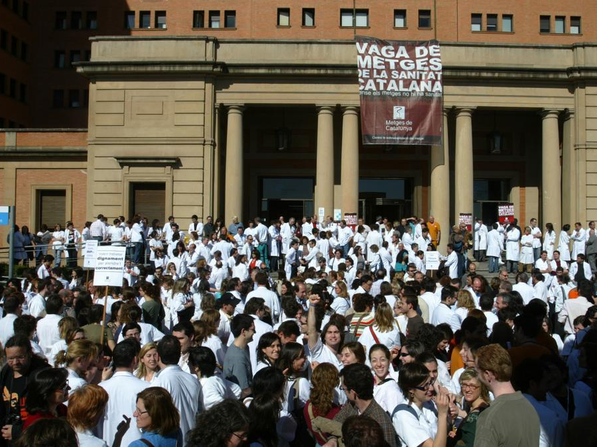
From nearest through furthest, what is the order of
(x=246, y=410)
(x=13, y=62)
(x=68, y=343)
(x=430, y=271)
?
1. (x=246, y=410)
2. (x=68, y=343)
3. (x=430, y=271)
4. (x=13, y=62)

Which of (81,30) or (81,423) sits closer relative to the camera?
(81,423)

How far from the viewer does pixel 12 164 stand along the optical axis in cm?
3494

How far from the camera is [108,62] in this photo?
3046 centimetres

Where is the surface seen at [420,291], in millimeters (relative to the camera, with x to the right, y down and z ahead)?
(2189, 1229, 12872)

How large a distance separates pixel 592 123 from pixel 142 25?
2801cm

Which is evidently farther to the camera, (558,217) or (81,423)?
(558,217)

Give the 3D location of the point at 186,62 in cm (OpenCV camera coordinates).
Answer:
(-471, -680, 3046)

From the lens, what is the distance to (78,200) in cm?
3422

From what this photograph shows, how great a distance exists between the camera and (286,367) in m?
6.71

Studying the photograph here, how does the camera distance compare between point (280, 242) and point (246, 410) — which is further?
point (280, 242)

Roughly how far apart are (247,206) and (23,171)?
10.9 meters

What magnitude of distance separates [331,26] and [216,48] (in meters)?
13.2

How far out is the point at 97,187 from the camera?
31025 millimetres

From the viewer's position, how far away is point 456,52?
3108cm

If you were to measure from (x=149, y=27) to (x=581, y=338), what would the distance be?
4075 centimetres

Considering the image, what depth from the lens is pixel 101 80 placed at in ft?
102

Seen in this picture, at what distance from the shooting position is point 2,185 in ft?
115

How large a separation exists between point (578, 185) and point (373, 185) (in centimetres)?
964

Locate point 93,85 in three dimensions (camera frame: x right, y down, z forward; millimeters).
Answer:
(-8724, -5914, 30935)

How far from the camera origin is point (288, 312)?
9.66 m

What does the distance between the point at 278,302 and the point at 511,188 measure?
24.7 metres

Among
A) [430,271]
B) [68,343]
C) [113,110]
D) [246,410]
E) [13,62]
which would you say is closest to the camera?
[246,410]
